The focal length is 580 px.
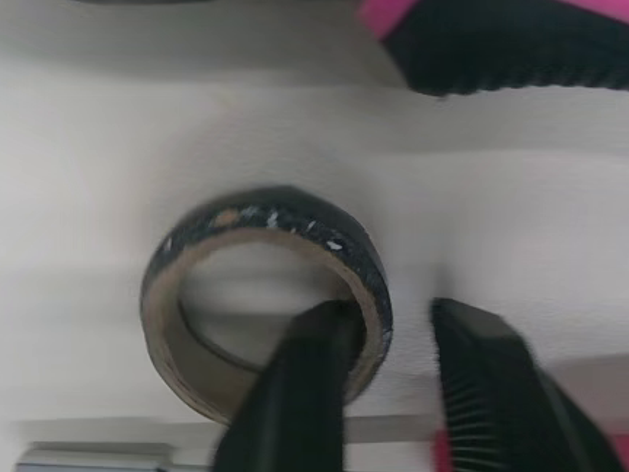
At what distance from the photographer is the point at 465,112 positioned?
0.082m

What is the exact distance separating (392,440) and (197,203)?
0.057 metres

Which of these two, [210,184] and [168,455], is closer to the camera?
[210,184]

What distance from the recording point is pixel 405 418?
0.106 m

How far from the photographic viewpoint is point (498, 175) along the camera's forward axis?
0.284 ft

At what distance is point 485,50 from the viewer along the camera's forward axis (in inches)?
2.57

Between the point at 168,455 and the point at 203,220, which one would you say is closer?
the point at 203,220

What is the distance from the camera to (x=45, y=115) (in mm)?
85

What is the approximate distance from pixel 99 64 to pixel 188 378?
48 mm

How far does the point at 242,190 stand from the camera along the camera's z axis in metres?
0.090

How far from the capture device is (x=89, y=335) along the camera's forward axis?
0.104 meters

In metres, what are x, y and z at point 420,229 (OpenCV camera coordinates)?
(0.017, -0.001, 0.091)

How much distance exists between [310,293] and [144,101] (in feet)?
0.125

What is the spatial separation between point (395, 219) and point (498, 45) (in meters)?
0.033

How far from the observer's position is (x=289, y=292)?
94 mm

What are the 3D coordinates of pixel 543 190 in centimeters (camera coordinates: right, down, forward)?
(3.5, -0.7, 8.7)

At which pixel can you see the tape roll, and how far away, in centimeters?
(256, 216), 7.9 centimeters
